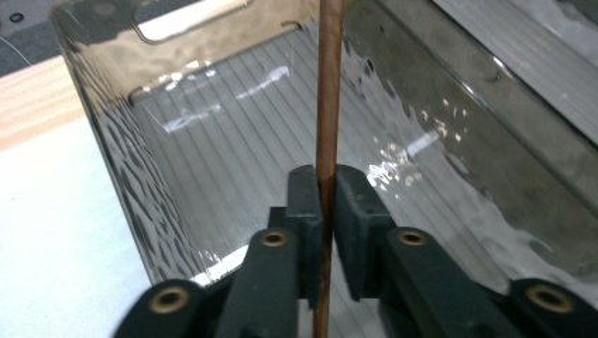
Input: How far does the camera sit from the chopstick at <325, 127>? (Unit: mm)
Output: 93 millimetres
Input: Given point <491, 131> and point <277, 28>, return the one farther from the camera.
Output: point <277, 28>
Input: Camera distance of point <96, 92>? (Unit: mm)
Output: 156 millimetres
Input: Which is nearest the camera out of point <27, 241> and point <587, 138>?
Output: point <587, 138>
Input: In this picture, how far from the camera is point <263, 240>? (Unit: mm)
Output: 70 millimetres
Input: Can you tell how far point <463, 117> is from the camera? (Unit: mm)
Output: 150 millimetres
